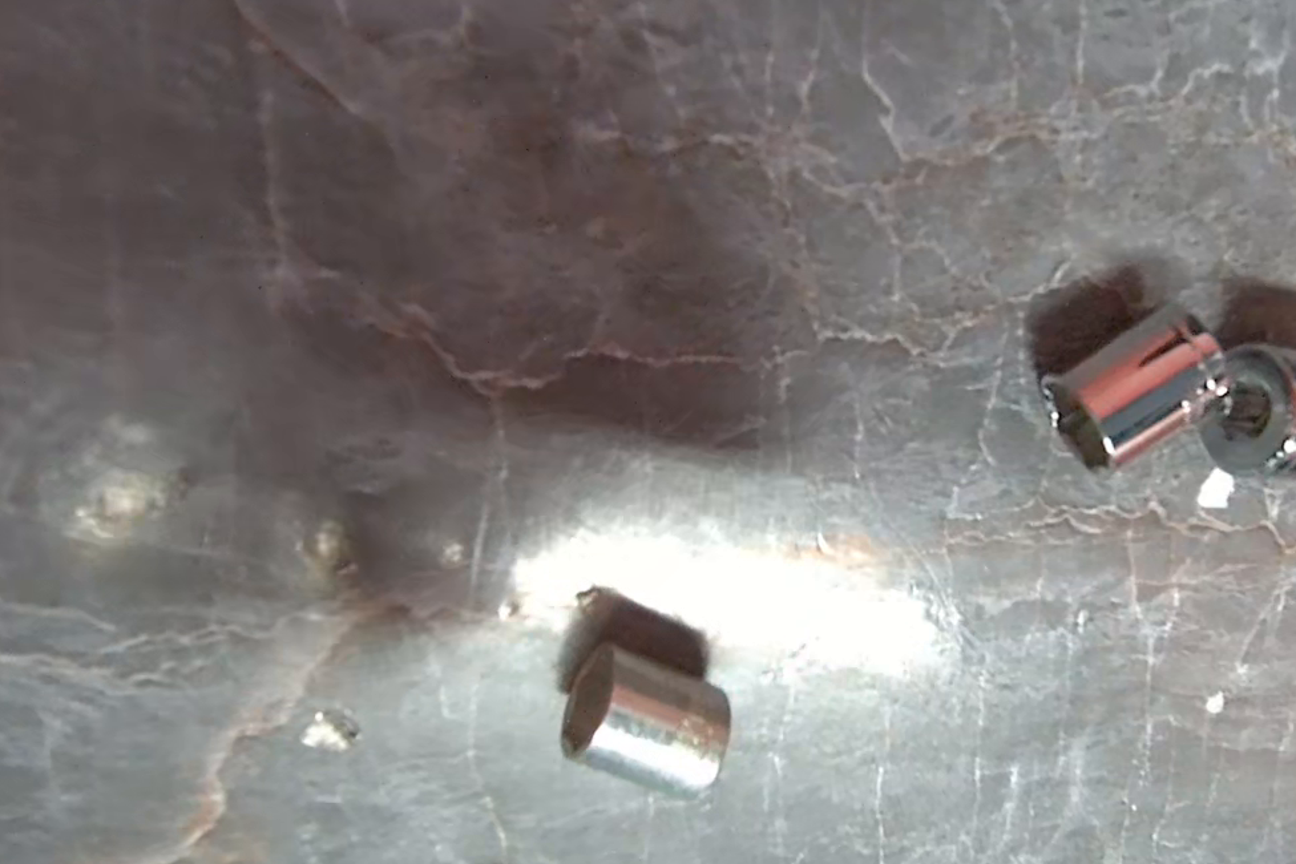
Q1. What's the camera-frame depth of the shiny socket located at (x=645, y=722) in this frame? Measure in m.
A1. around 0.121 m

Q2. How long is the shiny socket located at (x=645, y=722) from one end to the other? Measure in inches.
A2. around 0.9 in

